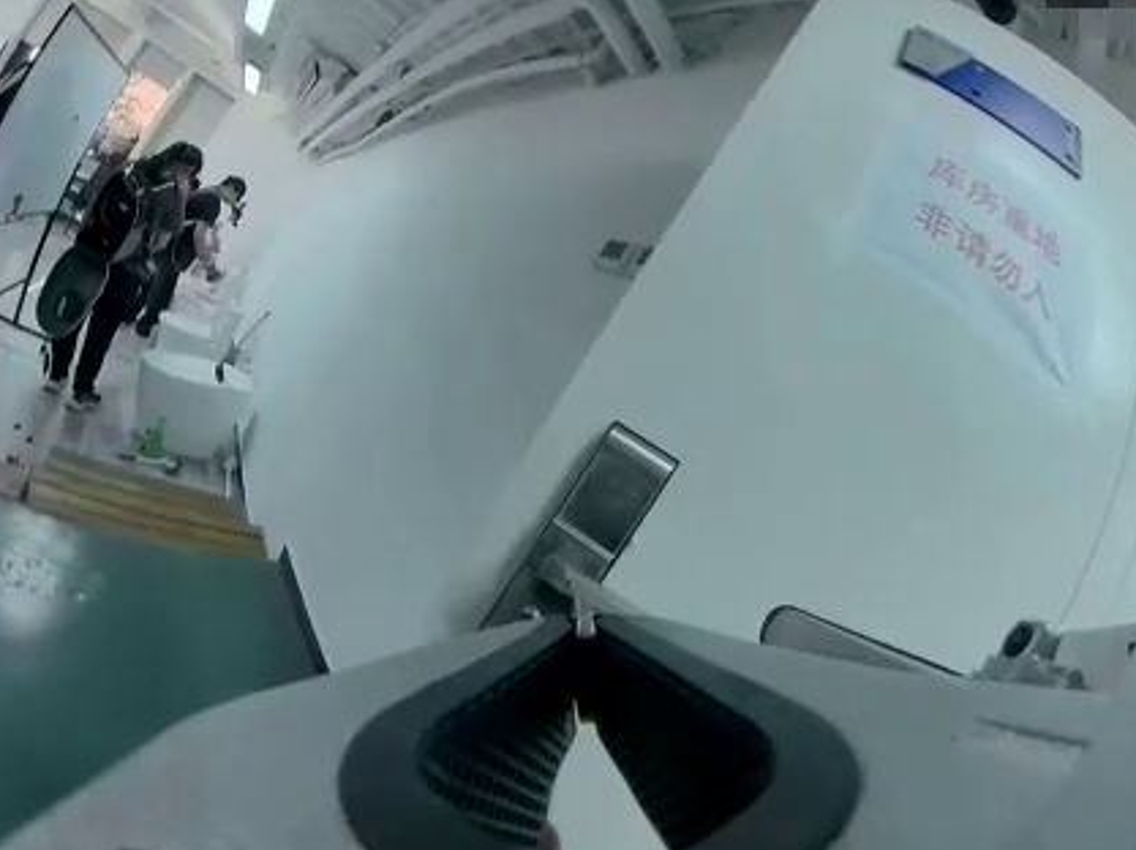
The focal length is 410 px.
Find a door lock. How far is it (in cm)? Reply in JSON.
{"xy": [608, 518], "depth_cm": 35.5}
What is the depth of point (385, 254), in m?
1.629
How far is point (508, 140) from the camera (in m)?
1.384
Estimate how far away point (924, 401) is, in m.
0.303
